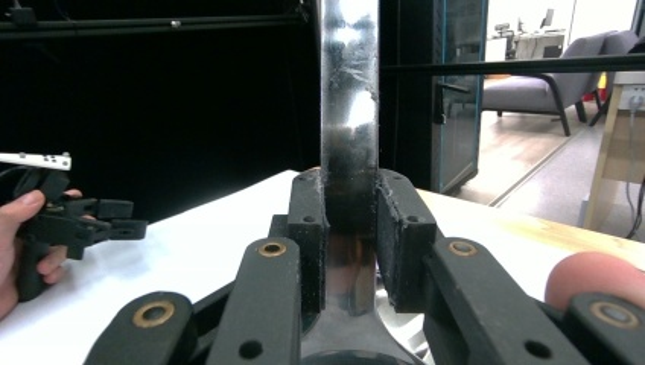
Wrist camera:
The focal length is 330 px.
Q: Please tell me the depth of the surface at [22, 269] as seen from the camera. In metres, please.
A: 0.361 m, roughly.
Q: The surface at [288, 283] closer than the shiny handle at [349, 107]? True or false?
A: true
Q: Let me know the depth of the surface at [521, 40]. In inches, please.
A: Maybe 159.6 in.
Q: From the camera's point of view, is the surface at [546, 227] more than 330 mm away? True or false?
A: true
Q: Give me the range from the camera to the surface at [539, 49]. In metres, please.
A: Looks like 4.021 m.
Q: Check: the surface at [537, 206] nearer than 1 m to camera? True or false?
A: false
